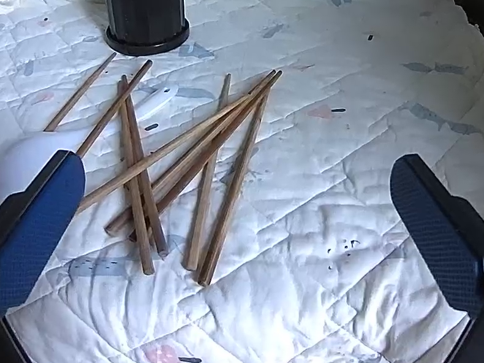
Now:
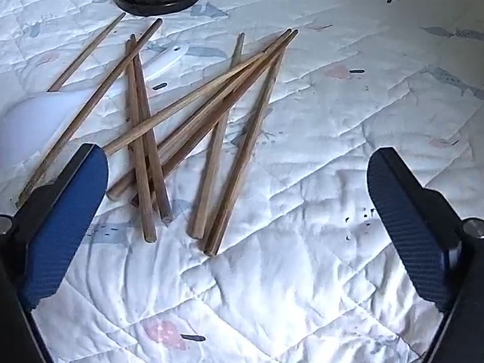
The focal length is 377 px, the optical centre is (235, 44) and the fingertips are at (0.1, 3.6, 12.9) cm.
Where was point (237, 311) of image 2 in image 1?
[230, 335]
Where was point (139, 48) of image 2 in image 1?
[131, 89]
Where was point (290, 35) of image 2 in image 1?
[275, 75]
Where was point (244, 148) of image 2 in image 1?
[232, 186]
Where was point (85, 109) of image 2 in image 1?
[81, 149]
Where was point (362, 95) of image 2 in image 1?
[343, 133]
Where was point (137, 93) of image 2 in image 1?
[130, 134]
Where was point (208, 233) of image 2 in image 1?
[201, 265]
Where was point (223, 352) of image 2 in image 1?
out of view
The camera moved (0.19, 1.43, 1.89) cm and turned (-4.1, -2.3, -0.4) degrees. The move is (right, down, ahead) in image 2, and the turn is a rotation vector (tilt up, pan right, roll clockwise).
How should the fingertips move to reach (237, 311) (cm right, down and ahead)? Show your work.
In image 1: (230, 335)
Lens distortion: too large to triangulate
Estimated depth ≈ 16.7 cm
Right of the camera ≈ 0.1 cm
Down from the camera ≈ 14.5 cm
From the fingertips = (right, down, depth) − fingertips = (0.1, 14.5, 16.7) − (0.1, 3.6, 12.9) = (0.0, 10.9, 3.8) cm
Between the fingers? no
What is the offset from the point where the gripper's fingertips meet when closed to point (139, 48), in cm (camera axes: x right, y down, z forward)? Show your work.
In image 1: (131, 89)
Lens distortion: too large to triangulate
Estimated depth ≈ 35.7 cm
Right of the camera = (x − centre x) × depth ÷ focal length = (139 − 235) × 35.7 ÷ 377 = -9.1 cm
Down from the camera = (y − centre y) × depth ÷ focal length = (48 − 44) × 35.7 ÷ 377 = 0.4 cm
From the fingertips = (right, down, depth) − fingertips = (-9.1, 0.4, 35.7) − (0.1, 3.6, 12.9) = (-9.2, -3.2, 22.8) cm
Between the fingers? no
